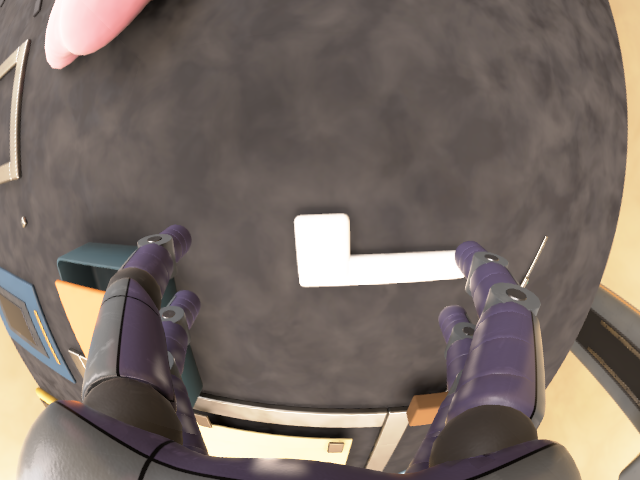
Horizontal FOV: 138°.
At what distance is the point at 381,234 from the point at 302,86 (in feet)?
0.405

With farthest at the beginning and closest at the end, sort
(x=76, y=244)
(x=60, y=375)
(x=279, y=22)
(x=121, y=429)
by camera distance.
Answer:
(x=60, y=375)
(x=76, y=244)
(x=279, y=22)
(x=121, y=429)

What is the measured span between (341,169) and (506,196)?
143 millimetres

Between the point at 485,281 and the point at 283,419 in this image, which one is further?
the point at 283,419

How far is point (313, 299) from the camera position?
0.711 feet

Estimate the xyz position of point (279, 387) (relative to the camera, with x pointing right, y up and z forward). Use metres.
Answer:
(-0.044, -0.160, 0.255)

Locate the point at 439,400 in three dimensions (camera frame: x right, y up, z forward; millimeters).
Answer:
(127, -170, 226)

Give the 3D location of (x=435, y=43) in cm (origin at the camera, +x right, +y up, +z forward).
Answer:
(8.7, 14.8, 14.8)

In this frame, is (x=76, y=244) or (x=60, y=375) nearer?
(x=76, y=244)

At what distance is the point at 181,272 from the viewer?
0.700 feet

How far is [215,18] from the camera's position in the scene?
0.145 meters

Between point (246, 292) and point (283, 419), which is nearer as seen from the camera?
point (246, 292)

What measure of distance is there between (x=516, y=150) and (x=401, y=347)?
20.7cm

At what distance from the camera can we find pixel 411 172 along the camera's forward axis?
0.597ft

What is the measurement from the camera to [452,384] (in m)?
0.098

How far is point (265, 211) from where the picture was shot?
194 millimetres

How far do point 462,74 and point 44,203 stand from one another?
453mm

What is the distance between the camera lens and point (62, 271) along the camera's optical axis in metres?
0.168

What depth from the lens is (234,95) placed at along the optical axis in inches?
6.57

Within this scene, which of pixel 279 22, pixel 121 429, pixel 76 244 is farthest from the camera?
pixel 76 244

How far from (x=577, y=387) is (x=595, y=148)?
6.602 feet

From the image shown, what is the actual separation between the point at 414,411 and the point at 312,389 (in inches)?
4.41

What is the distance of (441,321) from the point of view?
0.150 metres
